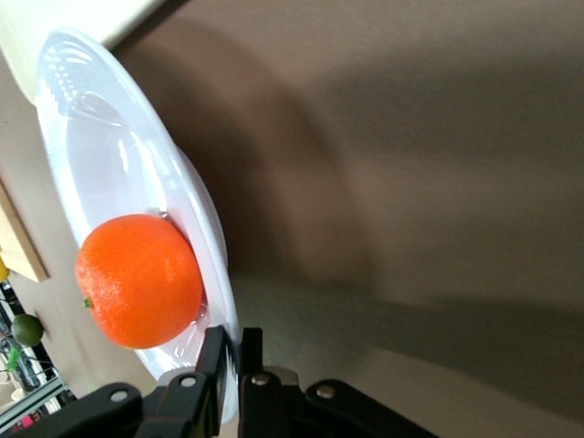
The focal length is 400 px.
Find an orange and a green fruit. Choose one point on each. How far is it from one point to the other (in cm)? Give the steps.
Orange: pixel (137, 271), depth ≈ 17.5 cm
Green fruit: pixel (26, 325), depth ≈ 96.4 cm
Offset in the image plane ≈ 58.8 cm
Depth offset = 96.4 - 17.5 = 78.9 cm
Total distance = √(offset in the image plane² + depth offset²) = √(58.8² + 78.9²) = 98.4 cm
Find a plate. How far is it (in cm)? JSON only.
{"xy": [117, 162], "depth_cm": 22.9}
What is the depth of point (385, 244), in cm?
14.1
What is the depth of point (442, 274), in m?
0.13
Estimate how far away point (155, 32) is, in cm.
18.6
